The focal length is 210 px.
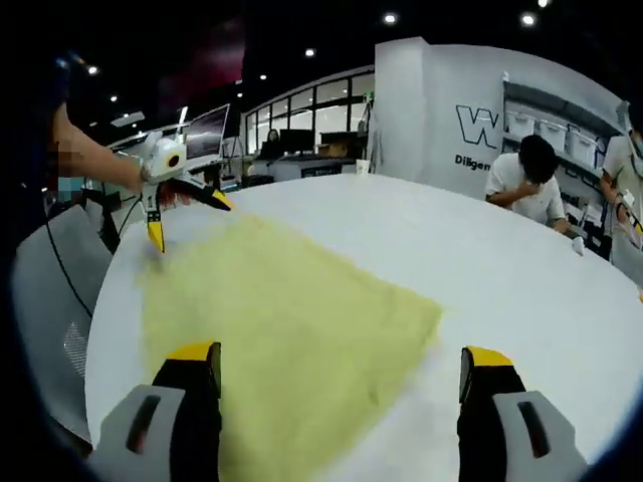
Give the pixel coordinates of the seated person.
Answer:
[527, 180]

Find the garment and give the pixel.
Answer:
(271, 321)

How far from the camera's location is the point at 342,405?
9.1cm

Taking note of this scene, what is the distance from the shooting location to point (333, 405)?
0.091 meters
